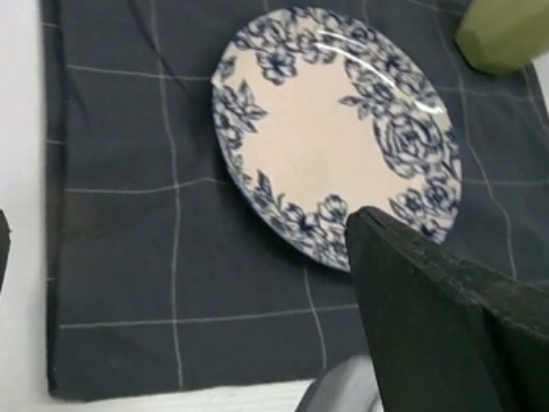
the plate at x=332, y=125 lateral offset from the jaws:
right: 4.2 inches
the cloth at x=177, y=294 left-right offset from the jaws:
left: 0.3 inches
